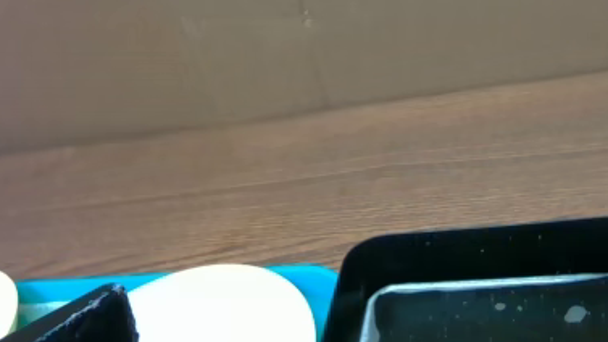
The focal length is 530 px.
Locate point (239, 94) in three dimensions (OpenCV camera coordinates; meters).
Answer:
(-0.078, -0.096, 0.661)

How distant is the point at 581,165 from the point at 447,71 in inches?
8.25

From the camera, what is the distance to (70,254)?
1.711 ft

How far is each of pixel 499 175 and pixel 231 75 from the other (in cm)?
35.4

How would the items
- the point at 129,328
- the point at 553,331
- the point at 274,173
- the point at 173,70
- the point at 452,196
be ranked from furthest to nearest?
the point at 173,70, the point at 274,173, the point at 452,196, the point at 553,331, the point at 129,328

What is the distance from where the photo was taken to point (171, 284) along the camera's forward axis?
0.396 m

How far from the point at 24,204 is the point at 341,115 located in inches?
14.67

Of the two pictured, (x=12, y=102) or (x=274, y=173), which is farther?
(x=12, y=102)

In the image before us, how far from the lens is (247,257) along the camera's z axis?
0.439m

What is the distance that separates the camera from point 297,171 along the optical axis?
21.21 inches

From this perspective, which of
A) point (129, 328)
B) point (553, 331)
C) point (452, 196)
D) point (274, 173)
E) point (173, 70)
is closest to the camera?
point (129, 328)

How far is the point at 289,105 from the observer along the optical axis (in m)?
0.652

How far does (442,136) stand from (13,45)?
21.82 inches

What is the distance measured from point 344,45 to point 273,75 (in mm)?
97

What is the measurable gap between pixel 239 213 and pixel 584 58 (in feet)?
1.306

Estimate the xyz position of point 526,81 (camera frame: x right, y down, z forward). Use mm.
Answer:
(252, -101, 559)

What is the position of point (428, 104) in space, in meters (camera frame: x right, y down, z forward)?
(0.144, -0.077, 0.591)

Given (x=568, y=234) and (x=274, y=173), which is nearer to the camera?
(x=568, y=234)

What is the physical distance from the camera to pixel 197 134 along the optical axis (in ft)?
2.284

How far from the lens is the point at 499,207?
39.8 centimetres

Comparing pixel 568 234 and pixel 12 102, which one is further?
pixel 12 102

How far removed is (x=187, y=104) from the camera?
68.8 cm

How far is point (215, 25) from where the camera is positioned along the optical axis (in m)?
0.617
